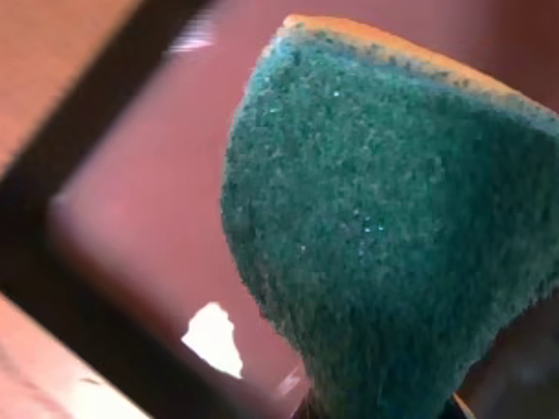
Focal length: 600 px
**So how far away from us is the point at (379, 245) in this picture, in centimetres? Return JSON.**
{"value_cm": 6.6}

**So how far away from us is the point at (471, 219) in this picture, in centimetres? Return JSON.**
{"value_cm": 6.5}

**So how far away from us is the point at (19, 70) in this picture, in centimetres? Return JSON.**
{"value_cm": 28.0}

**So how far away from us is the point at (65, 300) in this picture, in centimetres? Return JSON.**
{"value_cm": 26.1}

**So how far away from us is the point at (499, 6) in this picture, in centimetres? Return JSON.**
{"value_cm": 23.8}

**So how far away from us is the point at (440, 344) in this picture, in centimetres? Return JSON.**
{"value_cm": 6.9}

